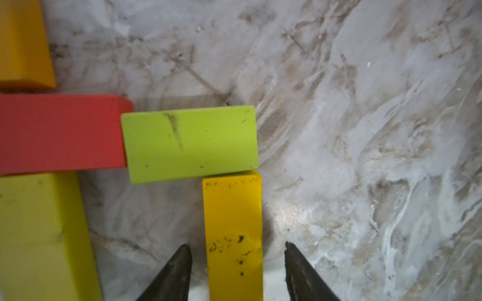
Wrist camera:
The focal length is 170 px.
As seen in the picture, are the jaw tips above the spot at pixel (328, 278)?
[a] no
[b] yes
[b]
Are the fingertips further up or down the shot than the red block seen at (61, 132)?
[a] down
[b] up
[a]
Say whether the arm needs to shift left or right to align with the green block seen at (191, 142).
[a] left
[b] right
[a]
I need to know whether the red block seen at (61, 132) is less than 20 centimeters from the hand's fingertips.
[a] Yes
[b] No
[a]
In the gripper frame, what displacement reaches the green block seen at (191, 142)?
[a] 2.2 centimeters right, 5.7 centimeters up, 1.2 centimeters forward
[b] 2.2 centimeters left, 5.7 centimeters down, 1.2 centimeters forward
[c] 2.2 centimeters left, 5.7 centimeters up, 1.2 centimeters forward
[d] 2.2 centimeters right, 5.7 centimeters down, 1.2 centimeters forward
[c]
